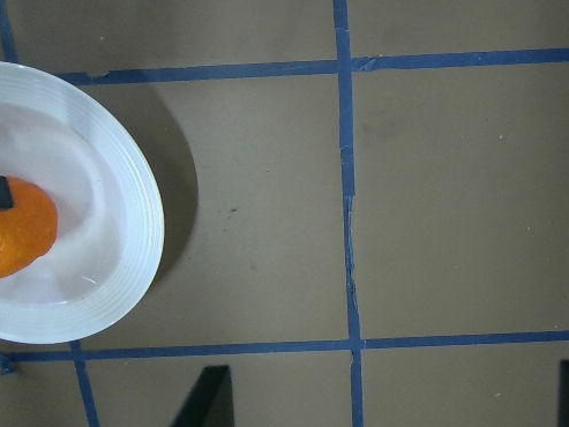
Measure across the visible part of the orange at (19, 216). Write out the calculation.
Physical size ≈ 6.8 cm
Edge pixels: (19, 179), (19, 269)
Apparent size = 269 - 179 = 90 px
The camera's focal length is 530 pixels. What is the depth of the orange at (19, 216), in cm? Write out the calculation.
Depth = focal length × physical size / apparent size = 530 × 6.8 / 90 = 40.0 cm
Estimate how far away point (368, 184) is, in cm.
42.2
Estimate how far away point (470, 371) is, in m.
0.47
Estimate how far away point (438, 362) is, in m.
0.47
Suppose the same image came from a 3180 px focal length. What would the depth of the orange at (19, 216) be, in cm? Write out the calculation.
Depth = focal length × physical size / apparent size = 3180 × 6.8 / 90 = 240.3 cm
